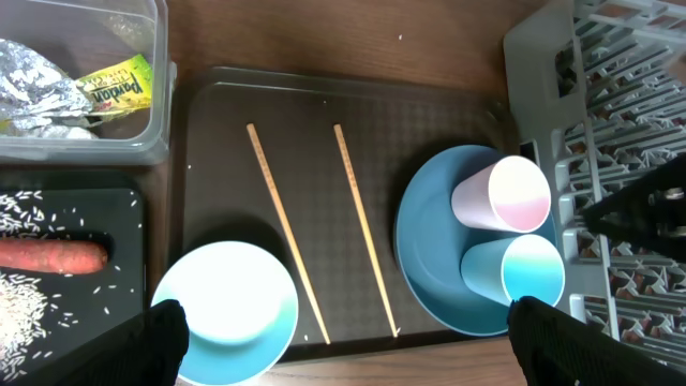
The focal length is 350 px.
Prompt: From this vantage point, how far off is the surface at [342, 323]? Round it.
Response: 0.36 metres

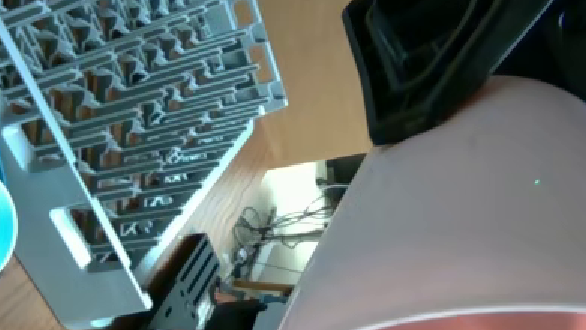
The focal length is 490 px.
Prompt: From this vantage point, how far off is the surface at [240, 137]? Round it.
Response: 0.74 metres

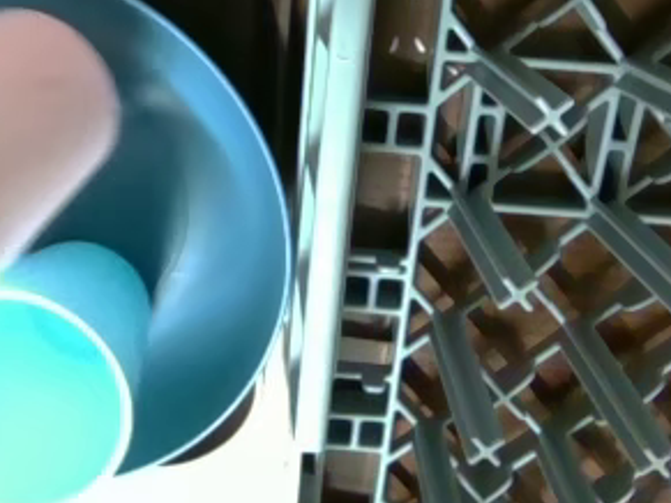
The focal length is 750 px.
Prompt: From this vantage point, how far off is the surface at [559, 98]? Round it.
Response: 0.25 metres

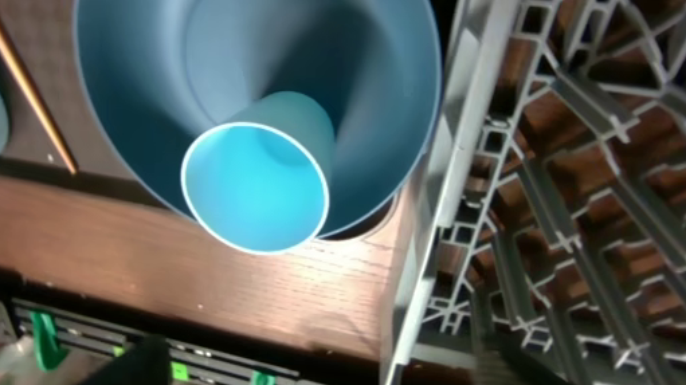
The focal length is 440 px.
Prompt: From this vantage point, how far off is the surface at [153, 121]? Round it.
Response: 0.28 metres

